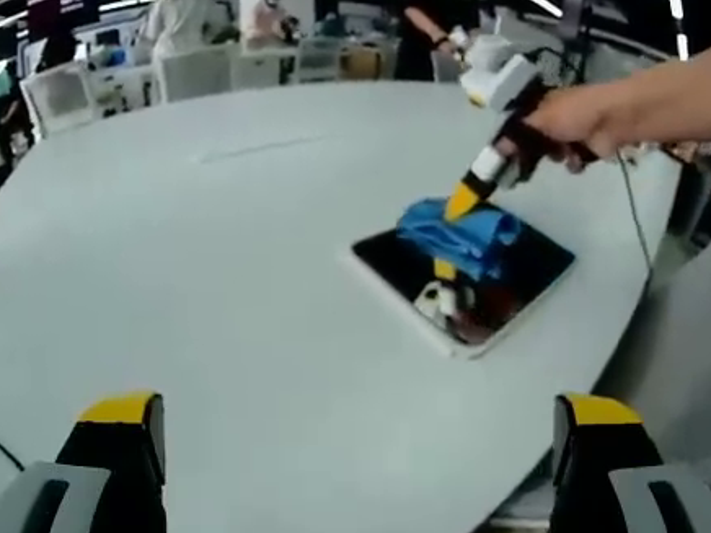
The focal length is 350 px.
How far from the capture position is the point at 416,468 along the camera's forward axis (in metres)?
0.184

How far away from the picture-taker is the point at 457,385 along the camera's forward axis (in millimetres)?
233

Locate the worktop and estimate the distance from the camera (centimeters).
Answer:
(217, 271), 31.2 centimeters

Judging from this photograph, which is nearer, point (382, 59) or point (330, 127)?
point (330, 127)

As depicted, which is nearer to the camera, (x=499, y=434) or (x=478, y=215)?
(x=499, y=434)

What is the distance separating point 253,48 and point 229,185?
328.1 cm

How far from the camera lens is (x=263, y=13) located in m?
3.341

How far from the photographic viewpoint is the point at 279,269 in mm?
322

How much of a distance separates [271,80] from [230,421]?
10.605 ft

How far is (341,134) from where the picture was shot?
662 millimetres

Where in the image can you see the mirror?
(467, 281)

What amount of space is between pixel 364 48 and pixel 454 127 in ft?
12.452

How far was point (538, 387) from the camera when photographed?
23.1cm

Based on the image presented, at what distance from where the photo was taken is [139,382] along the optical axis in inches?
8.20

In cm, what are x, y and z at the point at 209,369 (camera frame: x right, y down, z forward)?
(-10.5, 7.6, 22.8)

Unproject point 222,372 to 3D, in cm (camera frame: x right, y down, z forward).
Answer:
(-9.5, 7.7, 22.8)

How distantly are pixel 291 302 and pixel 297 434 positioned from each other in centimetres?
12.0

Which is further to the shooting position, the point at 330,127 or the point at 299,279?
the point at 330,127

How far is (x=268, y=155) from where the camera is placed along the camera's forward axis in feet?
1.810
